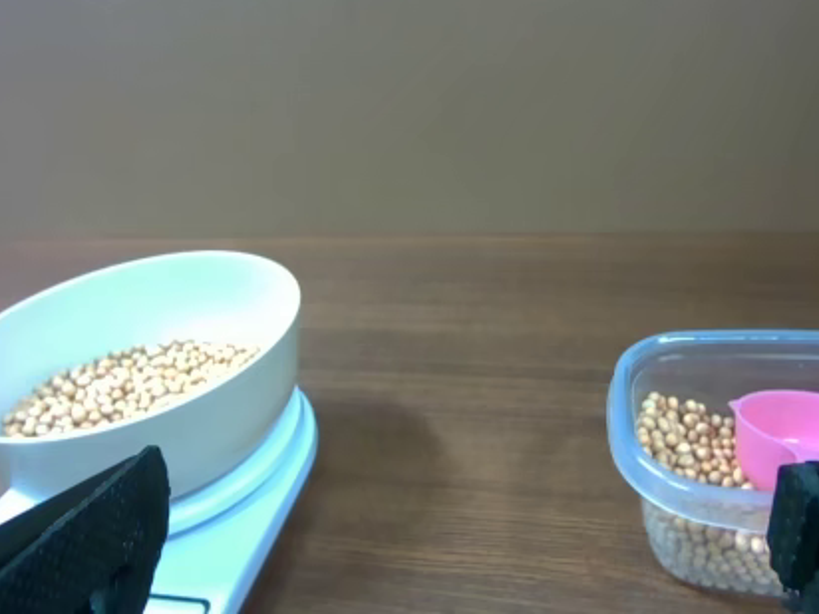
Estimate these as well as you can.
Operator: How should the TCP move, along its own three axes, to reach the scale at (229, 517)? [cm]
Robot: Roughly 12.0 cm to the left, 16.9 cm down and 15.2 cm forward.
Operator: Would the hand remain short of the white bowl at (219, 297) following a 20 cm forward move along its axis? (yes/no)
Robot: Yes
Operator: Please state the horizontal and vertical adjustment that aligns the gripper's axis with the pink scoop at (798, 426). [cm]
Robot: To center the pink scoop at (798, 426) on the tool axis, the gripper moves 15.2 cm to the right and 13.2 cm down.
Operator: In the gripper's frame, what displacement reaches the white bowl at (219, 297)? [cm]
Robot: In the end effector's own frame, reaching the white bowl at (219, 297) takes a move of 16.2 cm to the left, 11.6 cm down and 27.6 cm forward.
